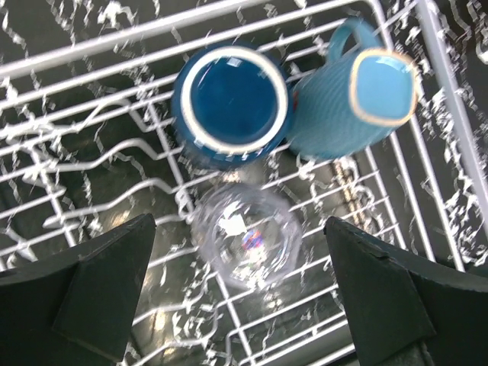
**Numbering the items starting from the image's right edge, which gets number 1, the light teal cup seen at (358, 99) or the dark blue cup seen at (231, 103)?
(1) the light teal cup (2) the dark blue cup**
(1)

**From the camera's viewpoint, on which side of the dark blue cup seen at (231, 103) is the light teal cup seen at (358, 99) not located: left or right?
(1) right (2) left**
(2)

